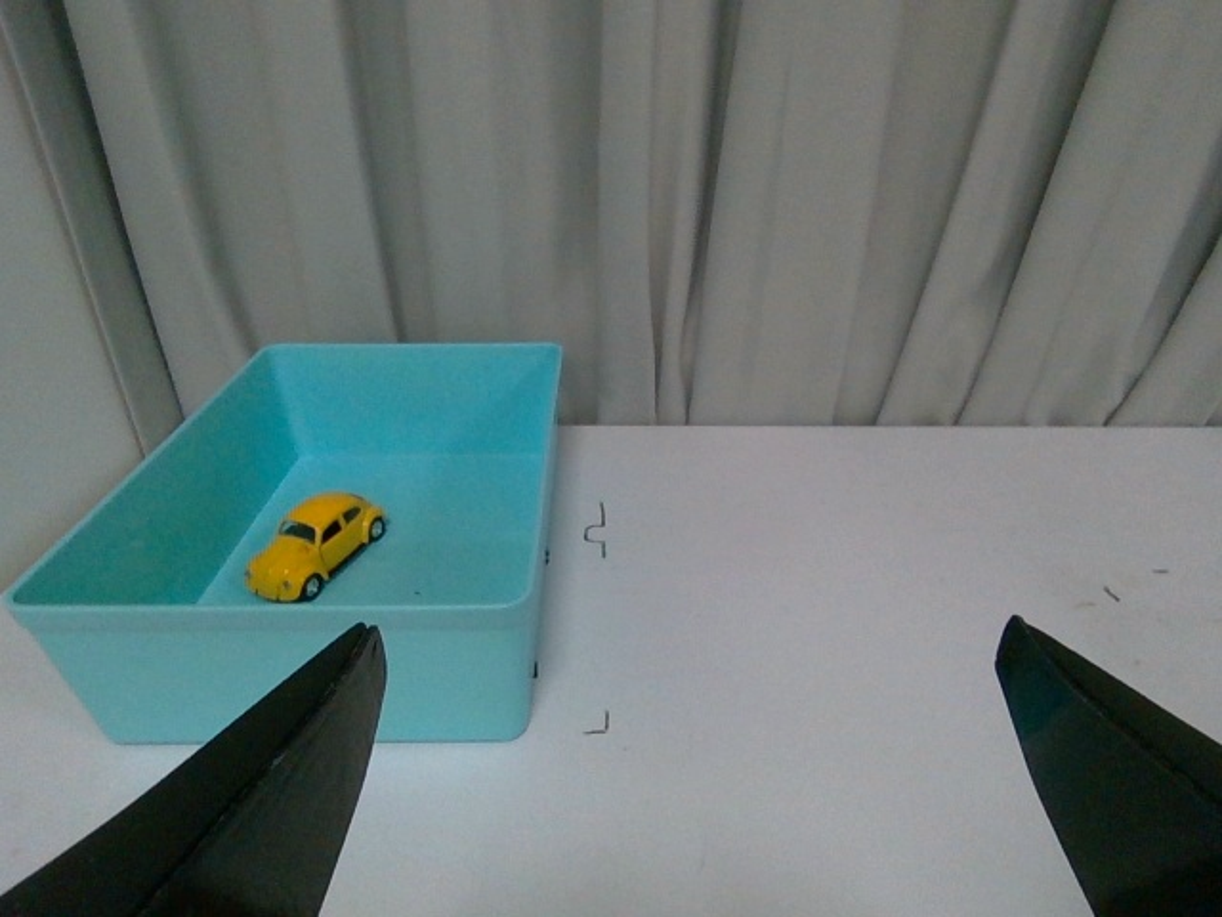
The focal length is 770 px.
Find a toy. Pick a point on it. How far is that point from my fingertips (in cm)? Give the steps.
Where the fingertips would meet: at (677, 630), depth ≈ 10.2 cm
Toy: at (319, 535), depth ≈ 48.3 cm
Ahead = object depth - fingertip depth = 48.3 - 10.2 = 38.1 cm
Right of the fingertips ≈ -19.3 cm
Down from the fingertips ≈ 2.1 cm
Total distance = sqrt(ahead^2 + right^2 + down^2) = sqrt(38.1^2 + (-19.3)^2 + 2.1^2) = 42.8 cm
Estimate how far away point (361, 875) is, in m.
0.338
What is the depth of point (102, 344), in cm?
56.6
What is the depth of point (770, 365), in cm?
63.2
